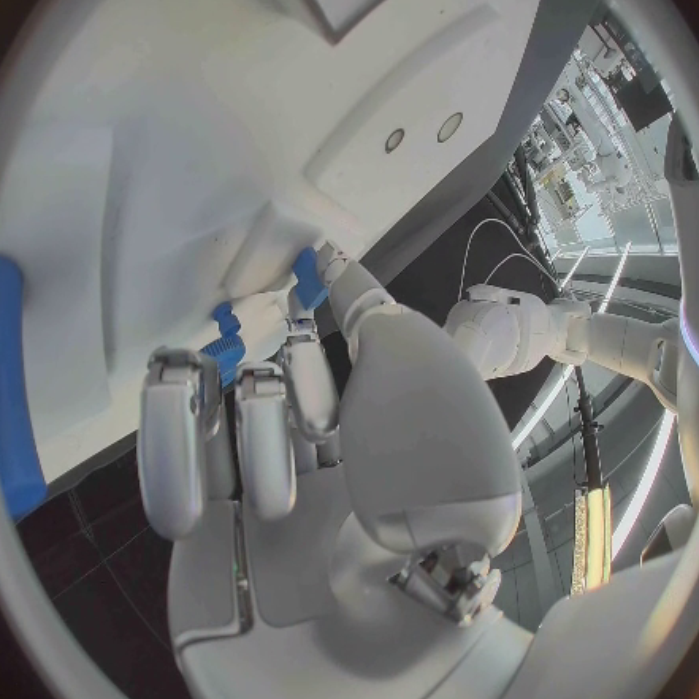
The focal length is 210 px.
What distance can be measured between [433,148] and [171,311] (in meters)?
0.177

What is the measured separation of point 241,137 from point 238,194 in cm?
2.0

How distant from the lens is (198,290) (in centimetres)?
9.2

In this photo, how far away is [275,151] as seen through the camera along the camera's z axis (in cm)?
6.2

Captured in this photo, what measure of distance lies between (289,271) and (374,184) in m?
0.071

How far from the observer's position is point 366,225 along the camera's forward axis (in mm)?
163

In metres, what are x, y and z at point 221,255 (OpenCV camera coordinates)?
(-0.060, -0.035, 0.086)

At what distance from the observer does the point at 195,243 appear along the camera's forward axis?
0.068 meters

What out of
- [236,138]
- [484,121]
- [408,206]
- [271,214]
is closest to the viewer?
[236,138]

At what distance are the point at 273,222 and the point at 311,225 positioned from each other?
3.0 centimetres

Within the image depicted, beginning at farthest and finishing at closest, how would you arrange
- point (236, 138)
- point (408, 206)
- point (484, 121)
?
point (408, 206), point (484, 121), point (236, 138)

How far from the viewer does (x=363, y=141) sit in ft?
0.251

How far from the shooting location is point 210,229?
6.9cm

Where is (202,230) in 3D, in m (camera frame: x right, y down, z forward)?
(-0.057, -0.036, 0.066)

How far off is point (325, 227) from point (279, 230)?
0.128 ft

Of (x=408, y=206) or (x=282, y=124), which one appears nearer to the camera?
(x=282, y=124)

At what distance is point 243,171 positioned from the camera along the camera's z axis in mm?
60

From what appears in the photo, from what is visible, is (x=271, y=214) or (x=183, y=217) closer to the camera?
(x=183, y=217)

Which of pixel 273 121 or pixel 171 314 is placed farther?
pixel 171 314

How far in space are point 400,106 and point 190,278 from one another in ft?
0.367

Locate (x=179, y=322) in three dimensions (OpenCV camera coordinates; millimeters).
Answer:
(-95, -11, 97)

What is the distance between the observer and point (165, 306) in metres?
0.079

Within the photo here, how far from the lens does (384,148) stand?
0.088 meters
